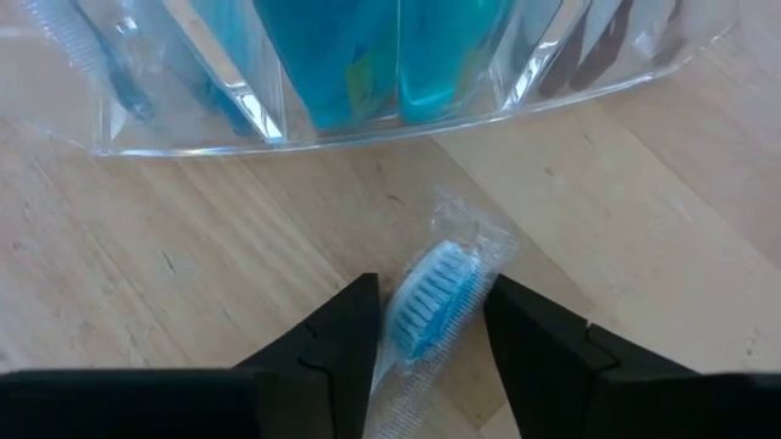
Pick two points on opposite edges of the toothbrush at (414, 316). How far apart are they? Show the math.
Actual span ≈ 1.9 cm
Edge pixels: (390, 300), (454, 343)
Span in the image = √((454 − 390)² + (343 − 300)²) = 77 px
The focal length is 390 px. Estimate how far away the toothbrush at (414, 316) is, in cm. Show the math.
Depth = focal length × actual span ÷ span in the image = 390 × 1.9 ÷ 77 = 9.6 cm
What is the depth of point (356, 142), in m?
0.109
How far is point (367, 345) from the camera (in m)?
0.085
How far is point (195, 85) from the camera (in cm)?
9.9
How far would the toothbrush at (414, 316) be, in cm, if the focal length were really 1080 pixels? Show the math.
Depth = focal length × actual span ÷ span in the image = 1080 × 1.9 ÷ 77 = 26.6 cm
